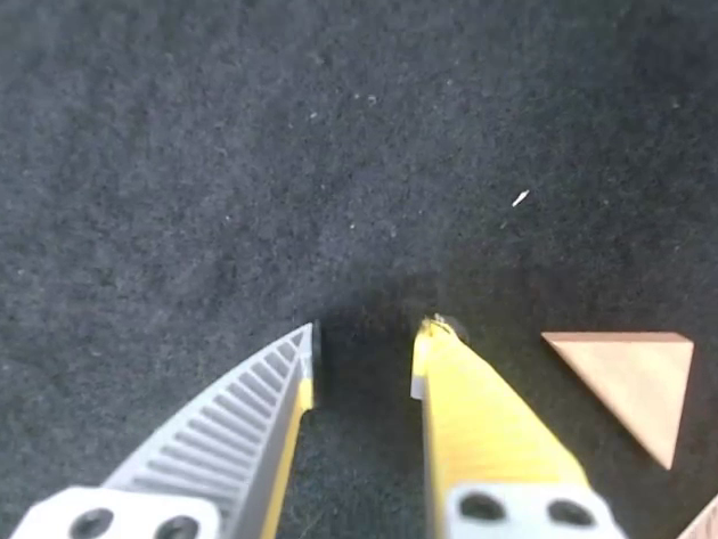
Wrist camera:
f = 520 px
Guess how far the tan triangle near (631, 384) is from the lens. 12.5cm
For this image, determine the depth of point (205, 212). 11.5cm
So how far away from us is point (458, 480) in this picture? 7.8cm
